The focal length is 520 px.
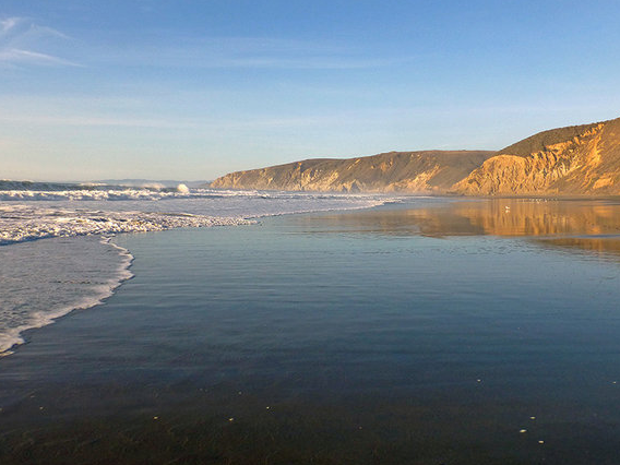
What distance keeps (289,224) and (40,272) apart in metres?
14.7

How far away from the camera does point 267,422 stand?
4.01 metres

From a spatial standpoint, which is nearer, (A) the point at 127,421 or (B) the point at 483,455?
(B) the point at 483,455

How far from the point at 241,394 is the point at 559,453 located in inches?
100

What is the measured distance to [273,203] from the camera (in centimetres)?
5032

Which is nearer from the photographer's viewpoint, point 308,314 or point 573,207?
point 308,314

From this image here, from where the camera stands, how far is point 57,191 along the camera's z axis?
205 feet

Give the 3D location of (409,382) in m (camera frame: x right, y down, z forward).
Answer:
(0.91, 1.36, 4.71)

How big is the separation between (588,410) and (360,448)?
6.22 ft

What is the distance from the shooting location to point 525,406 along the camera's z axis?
412cm

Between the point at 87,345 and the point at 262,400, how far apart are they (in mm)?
2716

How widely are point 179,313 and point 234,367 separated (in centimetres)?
251

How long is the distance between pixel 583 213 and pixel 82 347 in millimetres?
32021

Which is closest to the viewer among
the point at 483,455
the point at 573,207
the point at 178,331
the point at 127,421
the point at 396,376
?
the point at 483,455

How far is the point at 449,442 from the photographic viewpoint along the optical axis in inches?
141

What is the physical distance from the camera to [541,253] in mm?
13122

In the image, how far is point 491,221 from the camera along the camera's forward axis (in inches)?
1023

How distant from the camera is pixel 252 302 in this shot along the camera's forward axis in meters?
8.08

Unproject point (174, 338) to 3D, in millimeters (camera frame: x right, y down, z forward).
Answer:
(-1591, 1251, 6278)

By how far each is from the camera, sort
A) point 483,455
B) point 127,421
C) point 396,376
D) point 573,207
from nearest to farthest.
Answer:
point 483,455
point 127,421
point 396,376
point 573,207

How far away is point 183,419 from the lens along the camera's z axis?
412 cm

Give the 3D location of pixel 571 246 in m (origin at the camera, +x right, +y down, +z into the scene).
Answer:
(7.67, 0.41, 14.71)

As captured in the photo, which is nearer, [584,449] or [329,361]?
[584,449]
